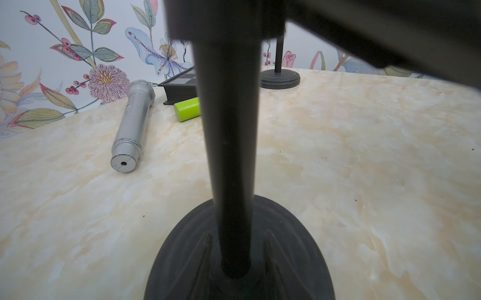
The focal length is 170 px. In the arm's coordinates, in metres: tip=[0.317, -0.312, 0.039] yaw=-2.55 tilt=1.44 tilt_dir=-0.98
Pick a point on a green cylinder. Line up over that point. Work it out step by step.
Green cylinder: at (186, 109)
Going straight down, the gripper lands at: (241, 273)
Gap right in the picture ~ -0.088 m
Gap up in the picture ~ 0.222 m
Picture right, in the arm's axes = (cos(yaw), sin(yaw)) = (cos(-2.55), sin(-2.55)) = (-0.830, -0.558)
Picture up, in the arm's axes = (-sin(yaw), cos(yaw)) = (0.558, -0.830)
Move = gap right * picture right + gap up * picture up = -0.088 * (-0.830, -0.558) + 0.222 * (0.558, -0.830) = (0.197, -0.135) m
Goal = tip + move = (0.317, -0.312) + (0.197, -0.135) = (0.514, -0.447) m
Length of the move = sqrt(0.197**2 + (-0.135)**2) = 0.239 m
Lined up before the move (within 0.02 m)? 0.239 >= 0.02, so no
